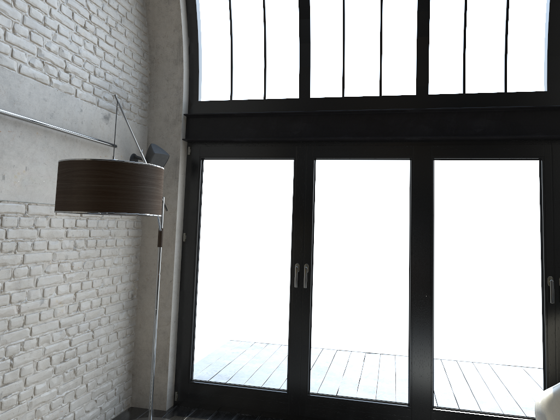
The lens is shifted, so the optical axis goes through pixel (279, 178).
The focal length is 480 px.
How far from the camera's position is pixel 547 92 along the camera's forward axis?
3.89 metres

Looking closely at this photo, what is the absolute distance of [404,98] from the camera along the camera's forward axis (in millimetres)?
4137

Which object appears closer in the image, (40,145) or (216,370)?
(40,145)

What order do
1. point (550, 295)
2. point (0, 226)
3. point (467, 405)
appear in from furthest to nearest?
point (467, 405)
point (550, 295)
point (0, 226)

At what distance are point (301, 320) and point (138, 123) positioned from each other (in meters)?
2.26

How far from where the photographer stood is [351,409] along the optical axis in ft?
13.1

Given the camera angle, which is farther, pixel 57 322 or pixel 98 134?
pixel 98 134

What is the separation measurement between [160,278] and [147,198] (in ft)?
6.58

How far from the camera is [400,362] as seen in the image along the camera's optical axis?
237 inches

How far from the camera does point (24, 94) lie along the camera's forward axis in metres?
3.01

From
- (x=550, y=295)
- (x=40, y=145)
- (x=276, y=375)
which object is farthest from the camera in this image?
(x=276, y=375)

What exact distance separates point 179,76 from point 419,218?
2.49m

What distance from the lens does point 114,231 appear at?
3991mm

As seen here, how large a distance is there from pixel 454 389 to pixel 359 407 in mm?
1610

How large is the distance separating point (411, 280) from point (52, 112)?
300 cm

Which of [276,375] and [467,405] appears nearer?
[467,405]

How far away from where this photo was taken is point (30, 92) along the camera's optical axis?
10.0ft

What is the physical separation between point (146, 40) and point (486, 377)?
16.9 feet

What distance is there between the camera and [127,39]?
418 centimetres

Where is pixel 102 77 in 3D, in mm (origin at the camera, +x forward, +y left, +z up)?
(3819, 1400, 798)

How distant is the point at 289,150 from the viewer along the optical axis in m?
4.34

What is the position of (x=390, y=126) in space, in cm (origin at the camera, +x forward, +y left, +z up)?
(412, -94, 45)

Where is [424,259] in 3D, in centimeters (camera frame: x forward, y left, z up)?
(398, -119, -67)
